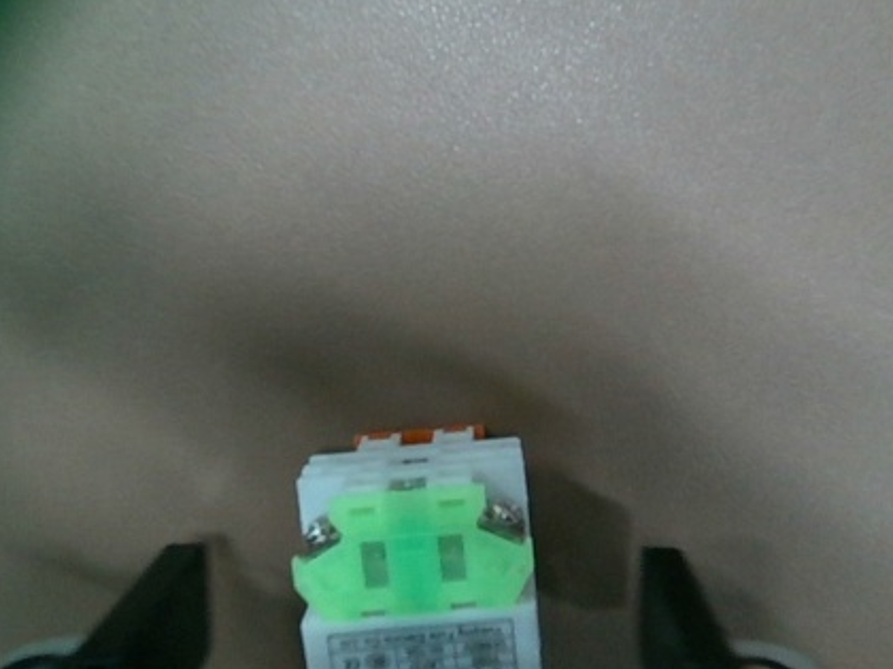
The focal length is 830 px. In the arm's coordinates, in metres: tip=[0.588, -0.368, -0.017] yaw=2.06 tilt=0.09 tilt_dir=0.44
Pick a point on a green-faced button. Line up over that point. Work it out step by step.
Green-faced button: pixel (415, 589)
Going straight down, the gripper lands at: (424, 573)
Error right in the image ≈ 0.001 m
Error up in the image ≈ 0.014 m
Image right, in the arm's axes = (cos(yaw), sin(yaw)) = (cos(2.06), sin(2.06)) = (-0.470, 0.883)
Image up, in the arm's axes = (-sin(yaw), cos(yaw)) = (-0.883, -0.470)
Move = error right · image right + error up · image up = 0.001 · (-0.470, 0.883) + 0.014 · (-0.883, -0.470) = (-0.013, -0.006) m
Goal = tip + move = (0.588, -0.368) + (-0.013, -0.006) = (0.575, -0.374) m
Distance to move = √((-0.013)² + (-0.006)²) = 0.014 m
Already lined up (within 0.02 m)? 0.014 < 0.02, so yes
